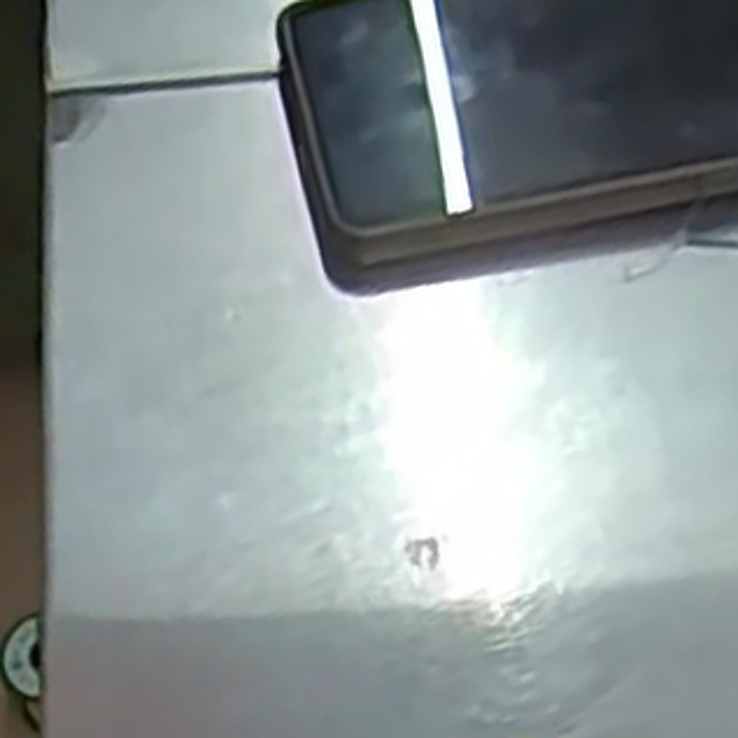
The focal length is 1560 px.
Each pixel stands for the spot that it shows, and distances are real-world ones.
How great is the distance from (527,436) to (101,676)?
0.101m

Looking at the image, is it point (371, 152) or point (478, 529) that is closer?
point (478, 529)

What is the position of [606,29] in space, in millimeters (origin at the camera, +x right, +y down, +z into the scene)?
(59, -83, 392)

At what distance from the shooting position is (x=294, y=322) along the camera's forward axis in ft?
1.164

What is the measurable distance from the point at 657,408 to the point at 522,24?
0.371 ft

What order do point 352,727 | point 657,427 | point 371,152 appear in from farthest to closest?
point 371,152, point 657,427, point 352,727

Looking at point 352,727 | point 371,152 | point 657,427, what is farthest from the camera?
point 371,152

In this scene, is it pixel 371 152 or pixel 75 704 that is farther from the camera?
pixel 371 152

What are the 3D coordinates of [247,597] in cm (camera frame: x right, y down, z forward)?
(-2.4, 4.6, 31.4)

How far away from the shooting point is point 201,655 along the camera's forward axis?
308 mm

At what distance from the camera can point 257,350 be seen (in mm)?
348

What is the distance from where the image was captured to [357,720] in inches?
11.79

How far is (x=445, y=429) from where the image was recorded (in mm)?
336

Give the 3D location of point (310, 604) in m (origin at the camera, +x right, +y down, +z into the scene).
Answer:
(-0.012, 0.047, 0.313)

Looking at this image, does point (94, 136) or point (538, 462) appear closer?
point (538, 462)

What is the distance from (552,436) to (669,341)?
0.037 meters

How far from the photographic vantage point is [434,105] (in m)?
0.368

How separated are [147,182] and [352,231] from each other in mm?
55

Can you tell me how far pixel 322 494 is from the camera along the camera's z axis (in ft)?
1.072

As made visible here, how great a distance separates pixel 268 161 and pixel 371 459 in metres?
0.083

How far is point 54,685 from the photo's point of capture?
0.302 metres

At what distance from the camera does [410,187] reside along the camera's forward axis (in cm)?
36.2

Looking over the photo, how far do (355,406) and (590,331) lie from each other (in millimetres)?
56
